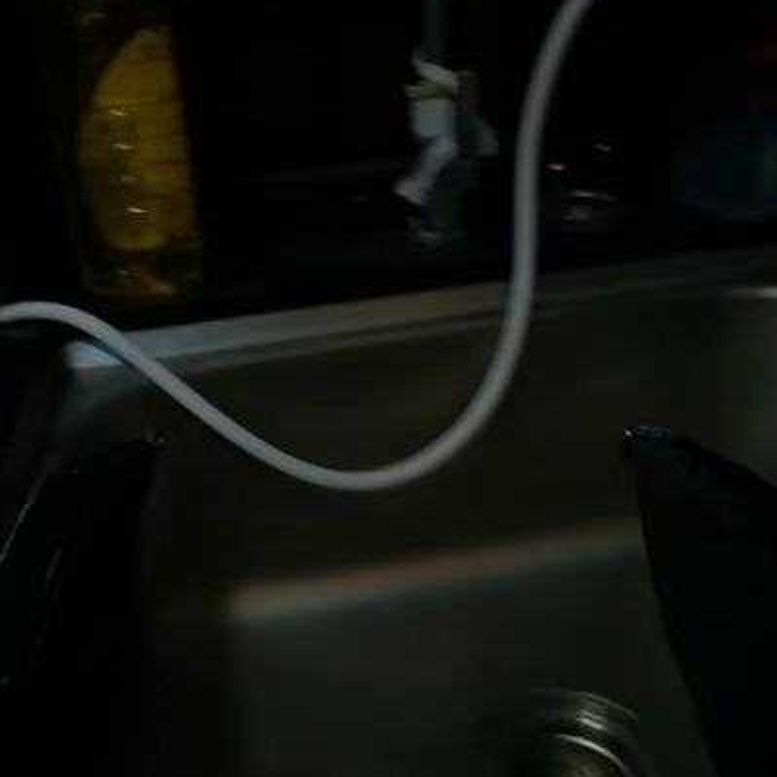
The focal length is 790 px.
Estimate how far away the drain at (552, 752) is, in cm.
44.6
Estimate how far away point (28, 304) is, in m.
0.481
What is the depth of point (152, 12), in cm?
46.4
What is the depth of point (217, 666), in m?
0.495
